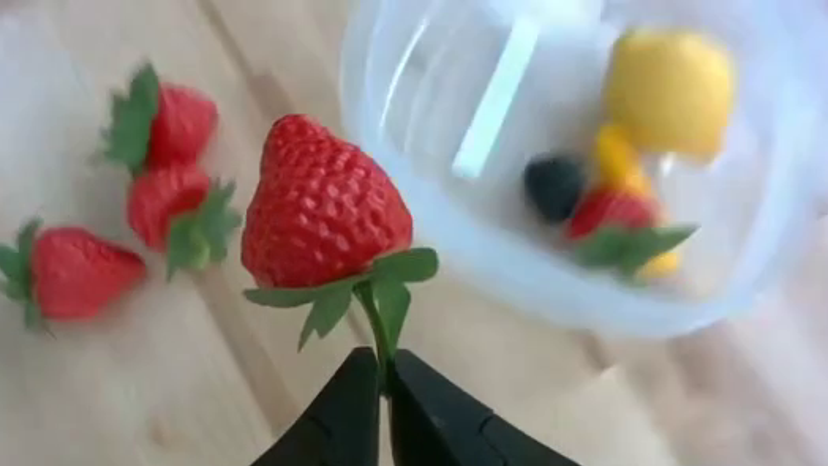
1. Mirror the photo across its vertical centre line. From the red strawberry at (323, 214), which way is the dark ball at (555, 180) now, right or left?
left
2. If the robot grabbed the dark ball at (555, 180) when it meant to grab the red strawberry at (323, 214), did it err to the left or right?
right
